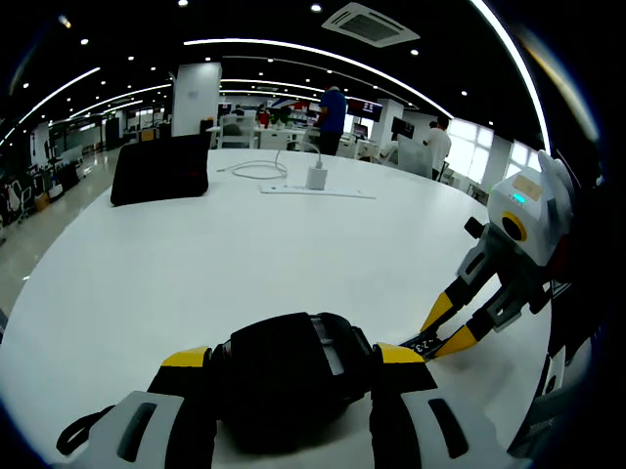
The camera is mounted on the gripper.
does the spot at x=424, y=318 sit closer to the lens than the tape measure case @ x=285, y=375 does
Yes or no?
no
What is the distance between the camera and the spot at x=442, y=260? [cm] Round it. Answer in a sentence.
From the viewpoint of this photo, the spot at x=442, y=260 is 31 cm away.
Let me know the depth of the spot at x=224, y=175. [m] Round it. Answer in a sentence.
The camera is separated from the spot at x=224, y=175 by 0.51 m.
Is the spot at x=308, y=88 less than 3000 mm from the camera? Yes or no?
no
